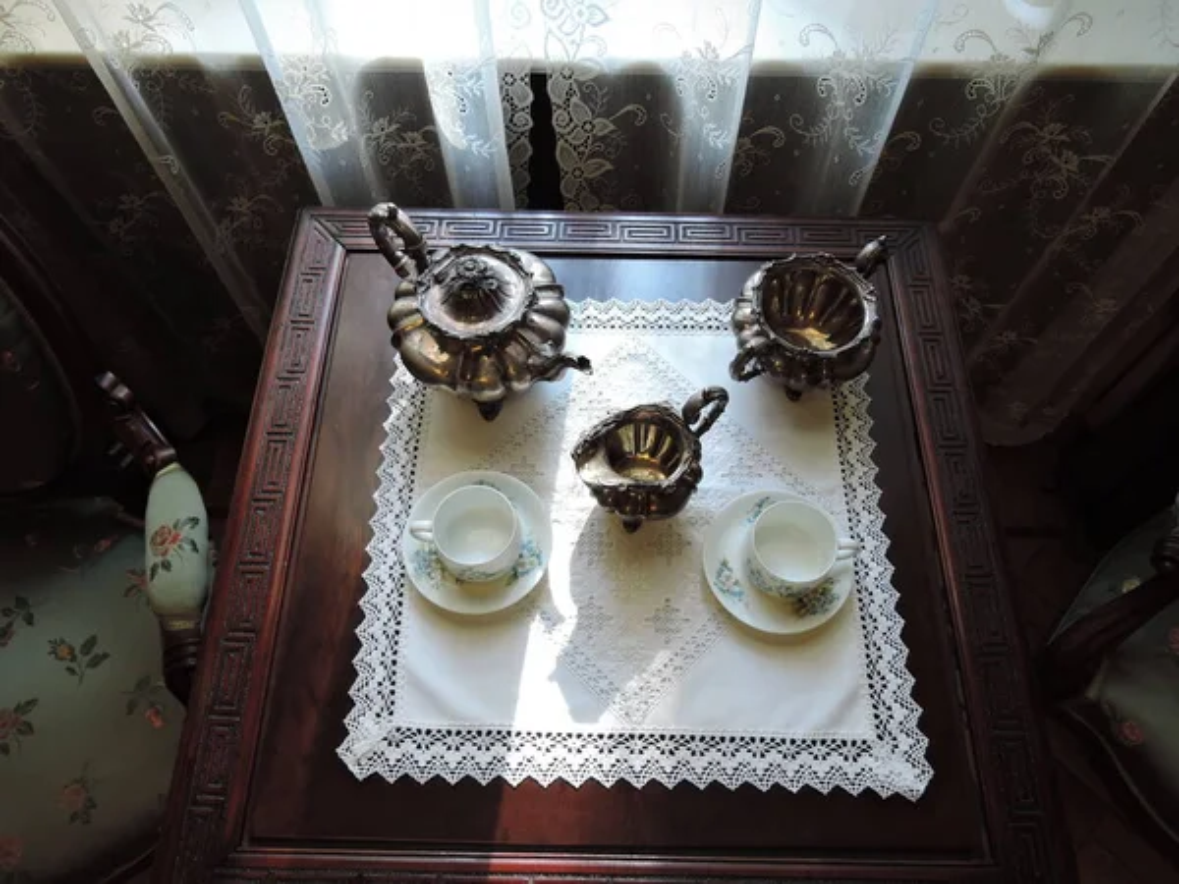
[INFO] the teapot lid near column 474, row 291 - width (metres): 0.102
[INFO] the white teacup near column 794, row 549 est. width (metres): 0.083
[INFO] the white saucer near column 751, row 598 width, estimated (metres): 0.132
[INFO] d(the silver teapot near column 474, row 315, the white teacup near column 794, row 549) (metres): 0.360
